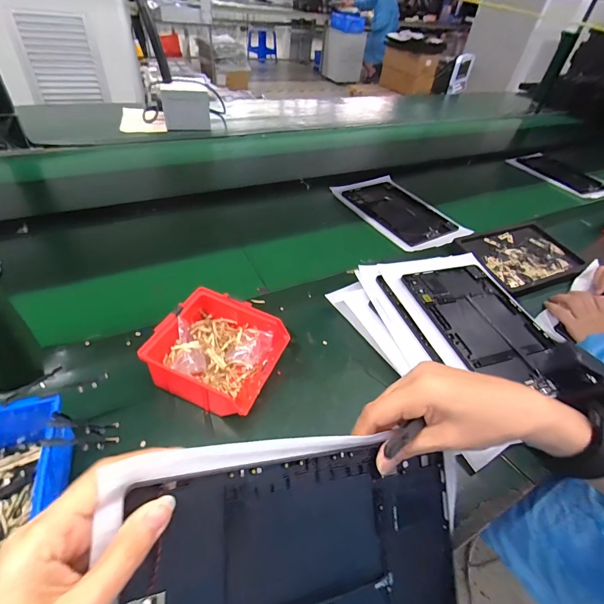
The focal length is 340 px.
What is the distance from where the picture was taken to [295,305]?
20.96 inches

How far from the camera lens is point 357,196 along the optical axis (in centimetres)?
81.5

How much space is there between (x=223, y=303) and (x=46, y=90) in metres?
2.622

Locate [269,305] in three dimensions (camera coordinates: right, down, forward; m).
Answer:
(-0.050, 0.005, 0.529)

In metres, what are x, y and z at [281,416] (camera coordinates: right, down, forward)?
(-0.024, 0.134, 0.403)

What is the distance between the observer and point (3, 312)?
1.112 feet

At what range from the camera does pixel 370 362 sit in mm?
477

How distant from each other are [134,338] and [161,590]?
0.318 m

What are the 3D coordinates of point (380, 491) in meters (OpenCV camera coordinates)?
(0.059, 0.144, 0.261)

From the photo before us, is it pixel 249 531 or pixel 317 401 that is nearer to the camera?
pixel 249 531

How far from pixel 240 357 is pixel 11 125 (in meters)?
0.791

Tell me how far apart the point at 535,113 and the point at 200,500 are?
198.6 centimetres

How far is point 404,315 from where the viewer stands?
49.8cm

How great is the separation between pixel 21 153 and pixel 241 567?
0.980m

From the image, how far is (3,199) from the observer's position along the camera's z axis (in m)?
0.849

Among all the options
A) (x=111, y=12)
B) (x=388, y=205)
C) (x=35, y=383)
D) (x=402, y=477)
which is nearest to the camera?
(x=402, y=477)

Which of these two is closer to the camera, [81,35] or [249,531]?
[249,531]

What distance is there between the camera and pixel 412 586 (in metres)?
0.259

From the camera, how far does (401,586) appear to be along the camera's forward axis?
10.04 inches

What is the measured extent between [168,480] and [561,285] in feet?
2.508

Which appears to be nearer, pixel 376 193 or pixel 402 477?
pixel 402 477

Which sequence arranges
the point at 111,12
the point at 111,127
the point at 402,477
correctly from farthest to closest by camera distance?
the point at 111,12
the point at 111,127
the point at 402,477

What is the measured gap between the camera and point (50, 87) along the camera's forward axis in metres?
2.148
